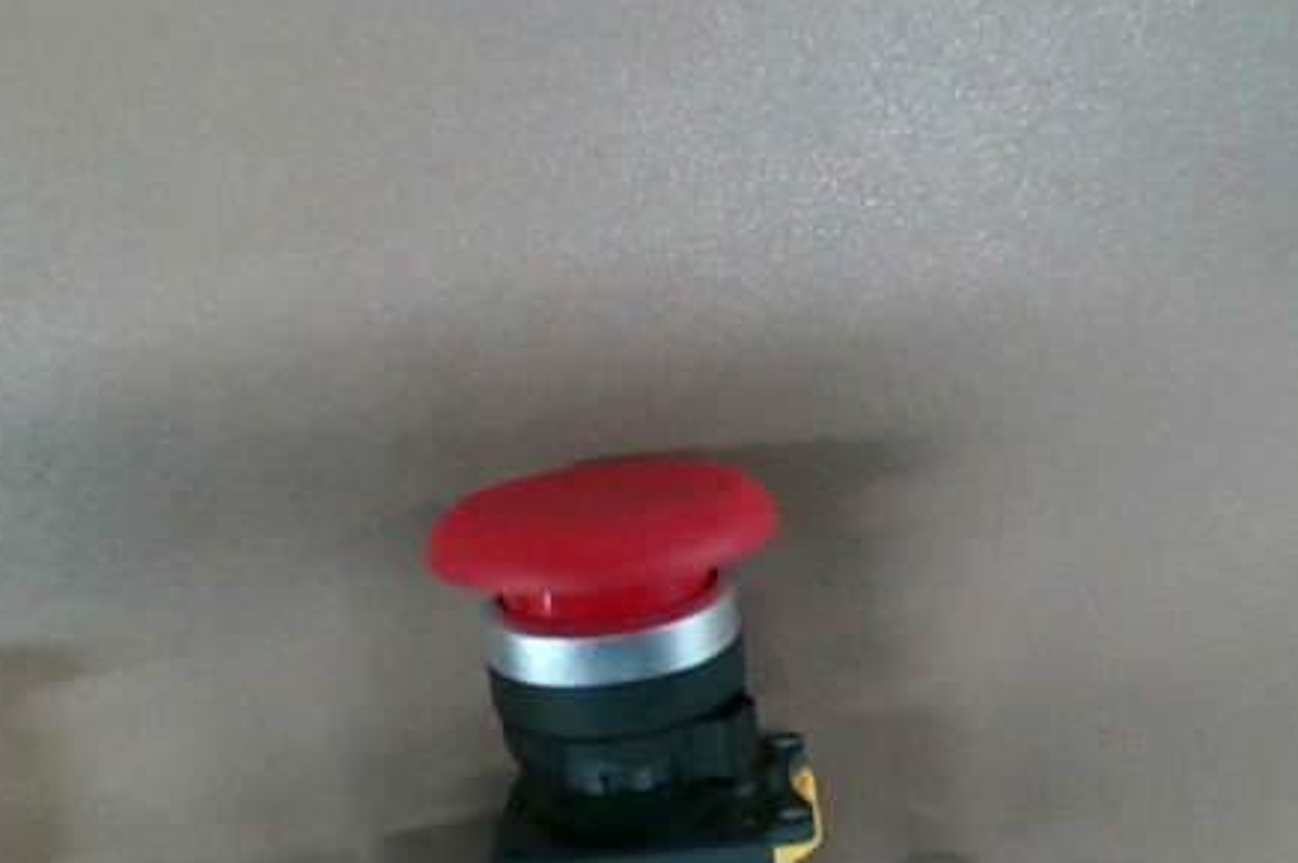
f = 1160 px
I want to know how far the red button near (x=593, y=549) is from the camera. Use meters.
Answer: Roughly 0.126 meters.
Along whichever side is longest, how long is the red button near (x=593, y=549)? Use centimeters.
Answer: I'd guess 3.8 centimeters.
